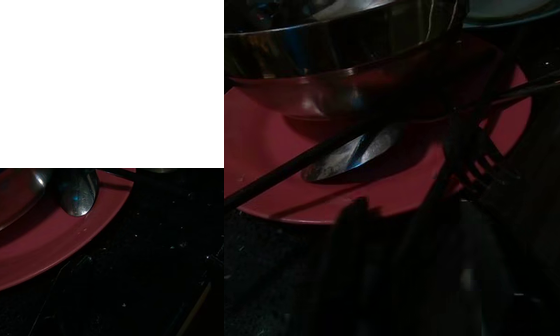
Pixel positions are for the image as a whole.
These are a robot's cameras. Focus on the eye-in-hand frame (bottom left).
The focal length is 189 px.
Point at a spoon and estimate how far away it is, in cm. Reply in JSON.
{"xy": [77, 189], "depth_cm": 16.4}
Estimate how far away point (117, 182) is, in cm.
16.5
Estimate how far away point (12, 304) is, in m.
0.113
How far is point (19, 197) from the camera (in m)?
0.128
